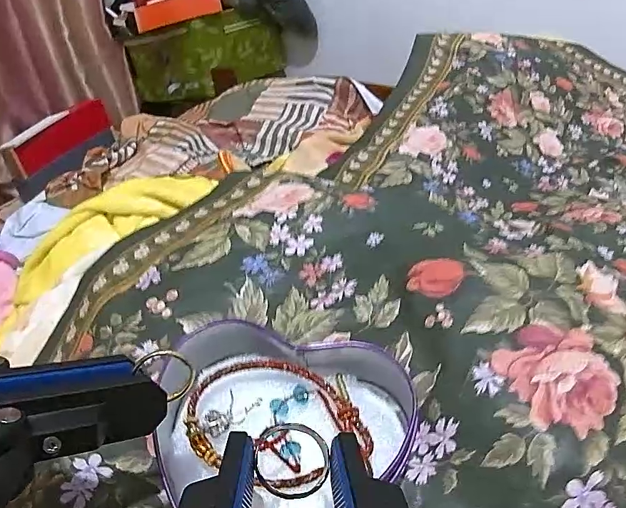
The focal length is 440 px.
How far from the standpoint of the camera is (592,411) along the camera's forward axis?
146 millimetres

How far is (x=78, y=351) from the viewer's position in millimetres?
221

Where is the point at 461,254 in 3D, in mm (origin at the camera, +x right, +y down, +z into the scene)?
(77, -2, 221)

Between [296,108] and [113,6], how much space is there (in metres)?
1.063

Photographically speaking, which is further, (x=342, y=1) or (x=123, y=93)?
(x=123, y=93)

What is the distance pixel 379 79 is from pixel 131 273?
147.5cm

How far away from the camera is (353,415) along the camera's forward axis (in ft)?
0.508

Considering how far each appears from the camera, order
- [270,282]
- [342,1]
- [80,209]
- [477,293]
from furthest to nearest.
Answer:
1. [342,1]
2. [80,209]
3. [270,282]
4. [477,293]

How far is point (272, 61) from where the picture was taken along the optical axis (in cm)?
159.6

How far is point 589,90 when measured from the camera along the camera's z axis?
529 mm

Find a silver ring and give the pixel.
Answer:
(293, 461)

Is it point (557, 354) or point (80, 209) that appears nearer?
point (557, 354)

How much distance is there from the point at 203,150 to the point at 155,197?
430 millimetres

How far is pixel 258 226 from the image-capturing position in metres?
0.272

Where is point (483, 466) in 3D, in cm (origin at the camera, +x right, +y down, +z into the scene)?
(6.7, 7.8, 14.6)

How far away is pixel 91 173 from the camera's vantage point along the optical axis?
72.0cm

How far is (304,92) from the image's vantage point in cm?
97.7

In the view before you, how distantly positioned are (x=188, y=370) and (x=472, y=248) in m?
0.160
